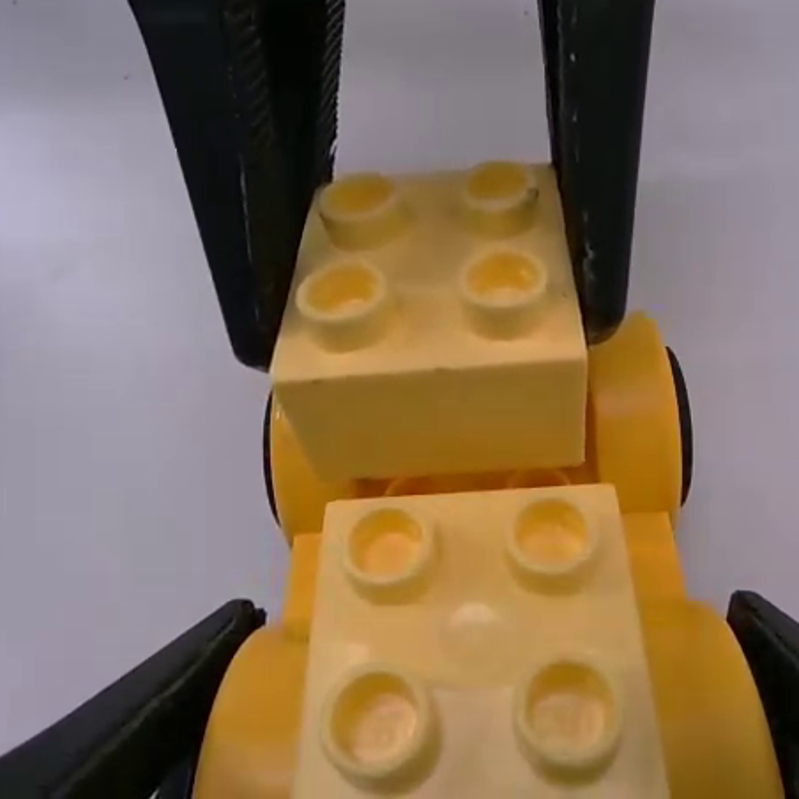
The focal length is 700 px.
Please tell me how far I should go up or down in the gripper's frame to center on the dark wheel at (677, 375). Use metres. For the arm to point straight at the dark wheel at (677, 375), its up/down shift in the gripper's own frame is 0.028 metres up.
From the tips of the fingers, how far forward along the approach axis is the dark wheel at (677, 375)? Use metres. Along where the gripper points, the separation between its tips and the dark wheel at (677, 375) is 0.025 metres.
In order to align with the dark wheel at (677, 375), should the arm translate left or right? The lateral correction needed for the dark wheel at (677, 375) is to the right.
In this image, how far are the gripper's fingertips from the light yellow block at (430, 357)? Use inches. The gap between the jaw tips and the light yellow block at (430, 357) is about 1.7 inches.
